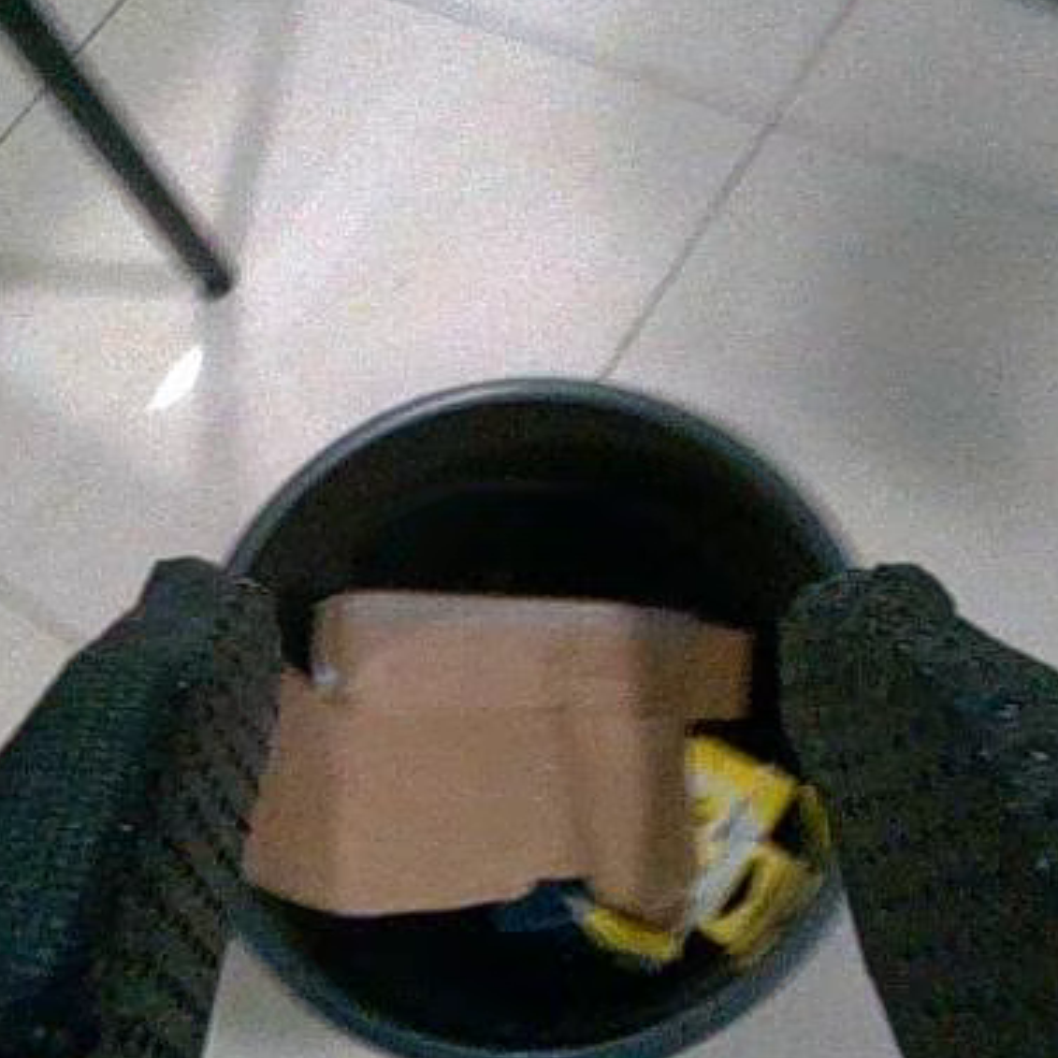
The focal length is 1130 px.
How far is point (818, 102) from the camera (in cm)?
78.2
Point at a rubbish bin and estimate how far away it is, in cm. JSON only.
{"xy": [587, 492], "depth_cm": 49.1}
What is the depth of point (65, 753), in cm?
6.8
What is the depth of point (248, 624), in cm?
9.3
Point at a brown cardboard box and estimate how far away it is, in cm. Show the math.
Position in the image: (475, 750)
Edge pixels: (492, 900), (506, 597)
Span in the image = √((506 − 492)² + (900 − 597)²) = 303 px
Actual span ≈ 13.1 cm
Depth = focal length × actual span / span in the image = 1130 × 13.1 / 303 = 48.9 cm
